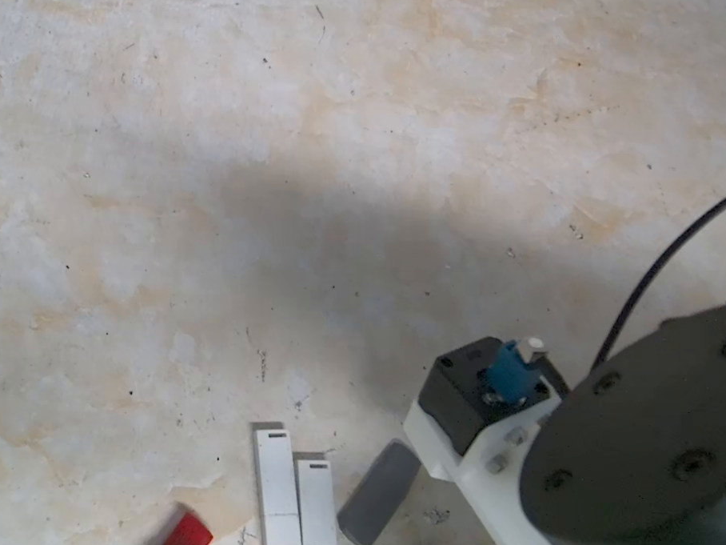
Quick one: pixel <430, 102> or pixel <199, 434>, which is farther out from the camera?
Pixel <430, 102>.
Which sits in front relative to the camera, pixel <686, 136> or pixel <174, 141>?
Pixel <174, 141>.
So how far away from us is pixel <253, 428> in this picture?
0.267 m.
